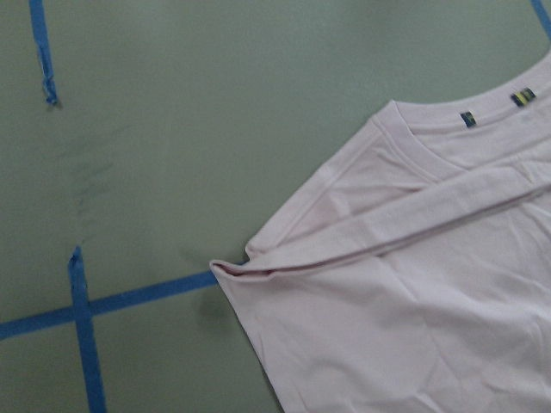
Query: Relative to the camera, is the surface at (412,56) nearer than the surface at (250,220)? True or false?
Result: false
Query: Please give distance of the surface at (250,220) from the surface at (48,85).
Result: about 176 mm
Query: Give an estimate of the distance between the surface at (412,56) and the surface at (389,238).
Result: about 149 mm
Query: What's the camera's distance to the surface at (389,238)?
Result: about 275 mm
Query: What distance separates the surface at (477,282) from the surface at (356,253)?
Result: about 84 mm
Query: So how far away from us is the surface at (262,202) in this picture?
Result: about 277 mm
